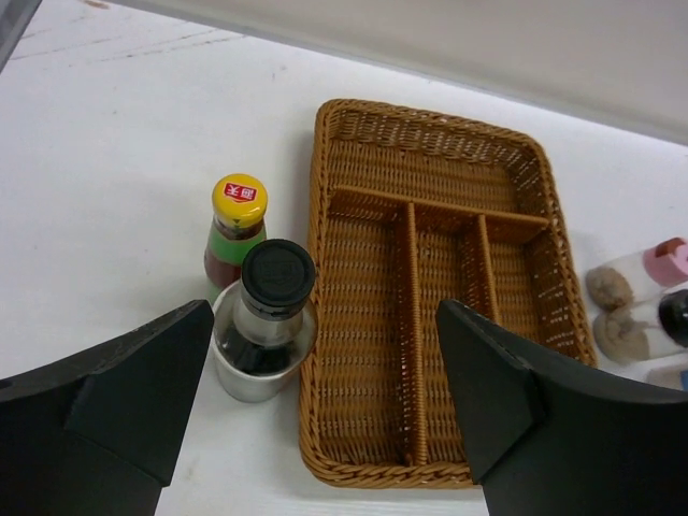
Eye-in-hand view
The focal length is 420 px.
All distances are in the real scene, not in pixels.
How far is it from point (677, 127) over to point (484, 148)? Approx. 0.431 metres
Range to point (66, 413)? Approx. 0.071 metres
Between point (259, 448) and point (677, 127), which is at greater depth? Point (677, 127)
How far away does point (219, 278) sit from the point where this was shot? Approx. 0.319 metres
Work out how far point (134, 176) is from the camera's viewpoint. Approx. 0.447 metres
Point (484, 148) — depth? Approx. 0.533 metres
